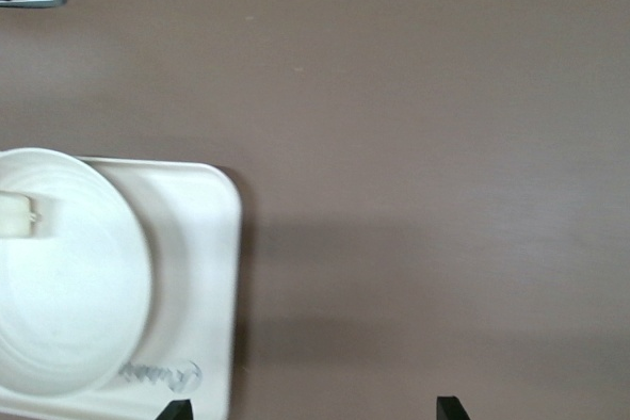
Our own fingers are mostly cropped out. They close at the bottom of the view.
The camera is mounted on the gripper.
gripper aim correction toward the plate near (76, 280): Left: 21.4 centimeters, up: 1.7 centimeters
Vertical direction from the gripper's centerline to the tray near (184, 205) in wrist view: Up
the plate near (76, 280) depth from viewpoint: 34.8 centimeters
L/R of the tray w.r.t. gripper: Left
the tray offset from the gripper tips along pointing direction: 17.6 centimeters
